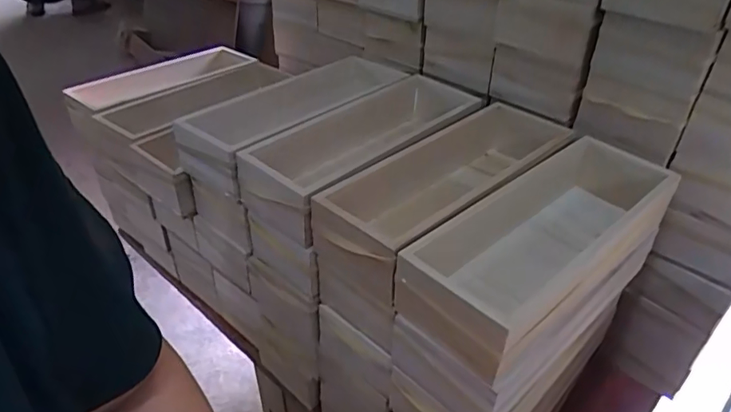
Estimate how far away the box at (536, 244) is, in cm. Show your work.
Edges: (429, 333), (622, 151)
Physical span ≈ 23.7 cm
Apparent span = √((622 - 429)² + (333 - 151)²) = 265 px
Focal length ≈ 540 px
Depth = focal length × physical span / apparent span = 540 × 23.7 / 265 = 48.3 cm
